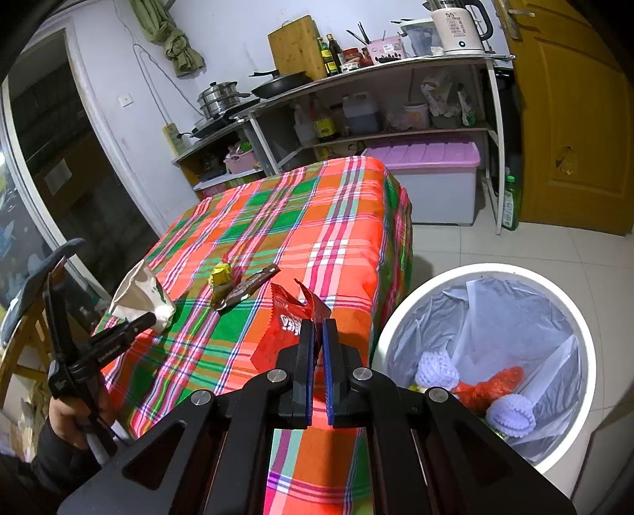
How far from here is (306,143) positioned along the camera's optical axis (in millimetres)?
1223

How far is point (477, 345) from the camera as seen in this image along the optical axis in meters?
0.271

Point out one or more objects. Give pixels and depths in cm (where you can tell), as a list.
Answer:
- red snack wrapper (283, 317)
- lilac-lidded storage box (428, 174): 83.0 cm
- yellow door (575, 119)
- white trash bin (400, 313): 23.8 cm

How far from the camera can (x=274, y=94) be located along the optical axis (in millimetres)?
929

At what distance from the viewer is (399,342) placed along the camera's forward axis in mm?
241

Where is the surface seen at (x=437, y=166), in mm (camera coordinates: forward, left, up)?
(783, -459, 376)

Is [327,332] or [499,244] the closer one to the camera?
[327,332]

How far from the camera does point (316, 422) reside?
147mm

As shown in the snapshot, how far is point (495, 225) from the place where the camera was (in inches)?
33.69

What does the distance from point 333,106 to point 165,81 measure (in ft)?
3.935

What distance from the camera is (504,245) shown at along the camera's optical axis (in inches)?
30.24

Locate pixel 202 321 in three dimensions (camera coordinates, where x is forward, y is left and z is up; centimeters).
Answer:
(26.9, 13.7, -6.8)

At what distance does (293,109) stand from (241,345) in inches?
52.64

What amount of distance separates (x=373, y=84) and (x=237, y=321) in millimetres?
1256

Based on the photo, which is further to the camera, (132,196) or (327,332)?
(132,196)

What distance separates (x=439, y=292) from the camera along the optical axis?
25.2 centimetres

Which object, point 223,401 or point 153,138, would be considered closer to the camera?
point 223,401

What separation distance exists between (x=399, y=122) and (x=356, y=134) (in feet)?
0.774
